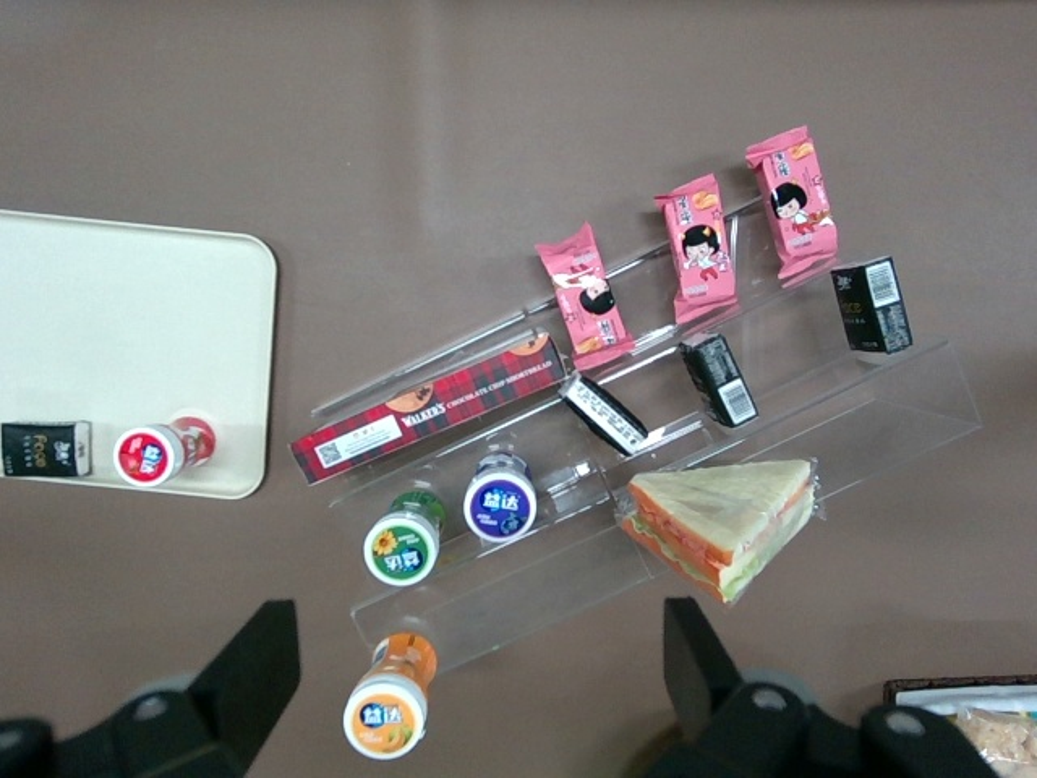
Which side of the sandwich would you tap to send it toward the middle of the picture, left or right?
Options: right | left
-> right
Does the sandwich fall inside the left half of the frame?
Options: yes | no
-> no
